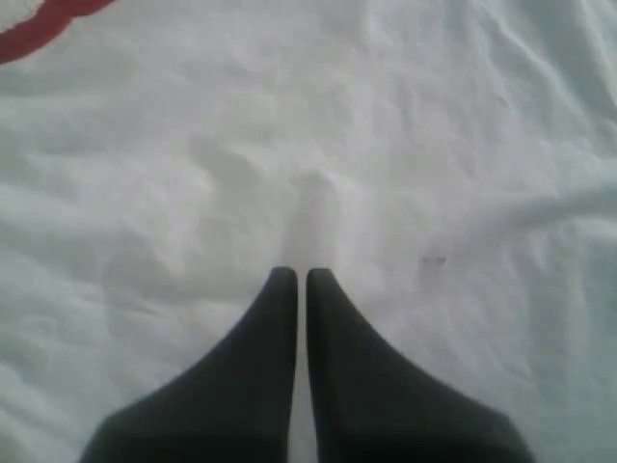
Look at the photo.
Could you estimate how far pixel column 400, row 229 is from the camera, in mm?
About 235 millimetres from the camera.
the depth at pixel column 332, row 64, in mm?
The depth is 233 millimetres.
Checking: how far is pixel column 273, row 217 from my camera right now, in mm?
Roughly 224 millimetres.
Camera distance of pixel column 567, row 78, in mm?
260 millimetres.
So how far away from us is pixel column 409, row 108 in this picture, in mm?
It's 241 millimetres away.
